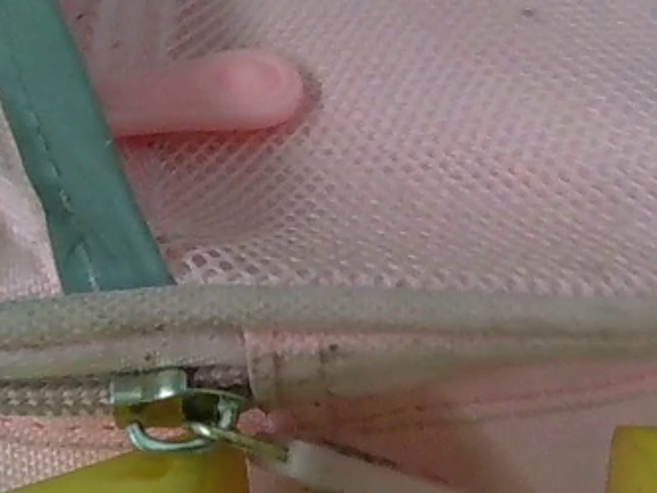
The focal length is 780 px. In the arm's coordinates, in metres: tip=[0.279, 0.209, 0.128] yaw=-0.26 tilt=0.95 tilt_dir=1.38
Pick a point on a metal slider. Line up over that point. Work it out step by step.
Metal slider: at (177, 408)
Where the gripper would land: (439, 484)
Offset right in the picture ≈ -0.024 m
Offset up in the picture ≈ 0.004 m
Picture right, in the arm's axes = (cos(yaw), sin(yaw)) = (cos(-0.26), sin(-0.26)) = (0.966, -0.257)
Picture up, in the arm's axes = (-sin(yaw), cos(yaw)) = (0.257, 0.966)
Move = offset right × picture right + offset up × picture up = -0.024 × (0.966, -0.257) + 0.004 × (0.257, 0.966) = (-0.022, 0.010) m
Goal = tip + move = (0.279, 0.209) + (-0.022, 0.010) = (0.257, 0.219) m
Distance to move = √((-0.022)² + 0.010²) = 0.024 m
Already lined up (within 0.02 m)? 0.024 ≥ 0.02, so no
